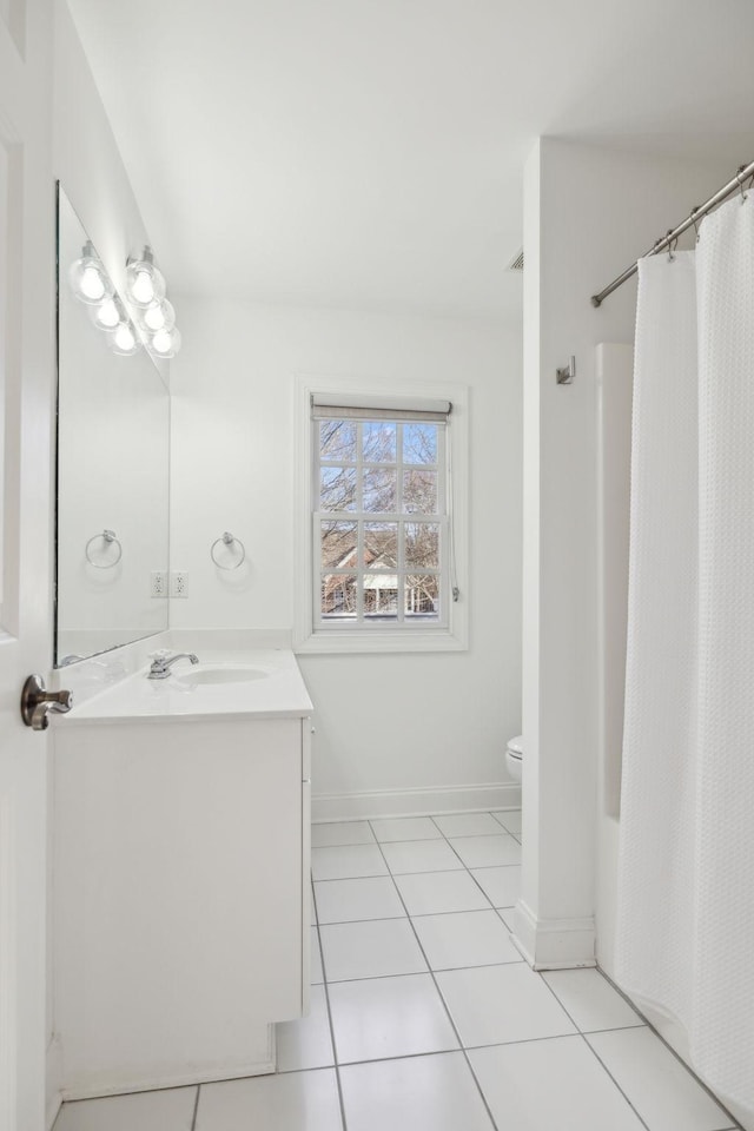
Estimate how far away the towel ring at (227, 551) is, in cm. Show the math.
Edges: (227, 531), (227, 571)
Actual span ≈ 17.9 cm
Apparent span = 571 − 531 = 40 px
Focal length ≈ 630 px
Depth = focal length × actual span ÷ apparent span = 630 × 17.9 ÷ 40 = 281.9 cm
